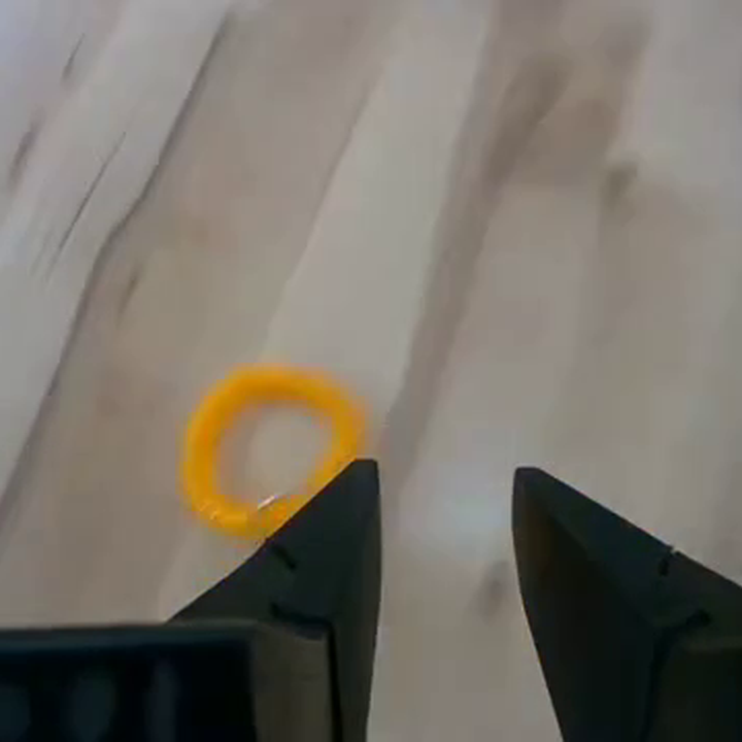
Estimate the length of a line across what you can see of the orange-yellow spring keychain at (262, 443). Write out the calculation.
Actual size ≈ 5.5 cm
Opposite edges: (195, 511), (328, 378)
Size in pixels = √((328 − 195)² + (511 − 378)²) = 188 px
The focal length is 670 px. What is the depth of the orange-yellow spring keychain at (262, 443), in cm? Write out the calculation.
Distance = focal length × actual size / size in pixels = 670 × 5.5 / 188 = 19.6 cm
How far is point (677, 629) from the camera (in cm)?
5.9
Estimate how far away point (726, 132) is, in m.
0.255
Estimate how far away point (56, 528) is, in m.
0.188
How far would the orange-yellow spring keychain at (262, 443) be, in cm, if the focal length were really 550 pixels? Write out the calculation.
Distance = focal length × actual size / size in pixels = 550 × 5.5 / 188 = 16.1 cm
